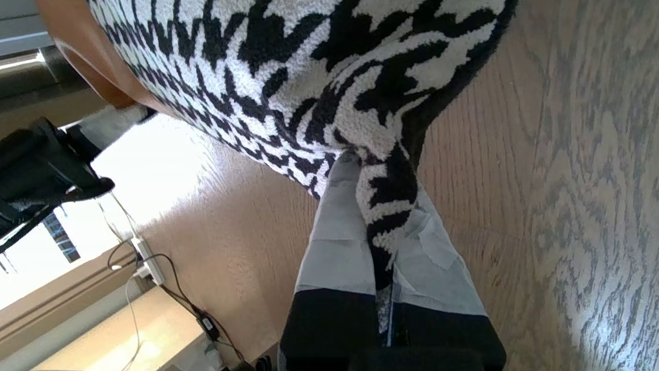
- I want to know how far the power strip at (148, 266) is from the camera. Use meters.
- 1.445 metres from the camera.
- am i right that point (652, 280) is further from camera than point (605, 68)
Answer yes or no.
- yes
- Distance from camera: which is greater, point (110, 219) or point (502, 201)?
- That would be point (110, 219).
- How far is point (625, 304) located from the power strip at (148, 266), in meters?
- Best guess: 1.491 metres.
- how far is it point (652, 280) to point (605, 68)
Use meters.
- That's roughly 0.170 metres.
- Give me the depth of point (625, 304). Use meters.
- Looks like 0.304 metres.
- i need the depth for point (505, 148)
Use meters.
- It's about 0.308 metres away.
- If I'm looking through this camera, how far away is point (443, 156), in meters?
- Point (443, 156) sits about 0.354 metres away.
